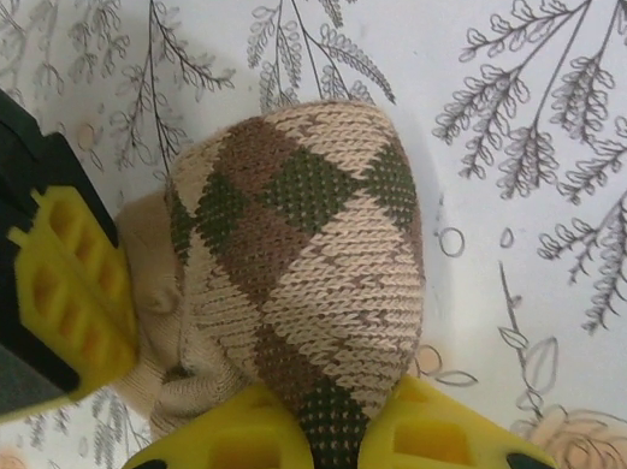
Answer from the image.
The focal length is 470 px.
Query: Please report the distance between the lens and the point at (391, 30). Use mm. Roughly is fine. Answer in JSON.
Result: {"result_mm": 112}
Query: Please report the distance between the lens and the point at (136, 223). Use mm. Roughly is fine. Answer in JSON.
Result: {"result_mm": 134}
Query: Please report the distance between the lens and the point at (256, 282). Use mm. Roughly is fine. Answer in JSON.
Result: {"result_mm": 76}
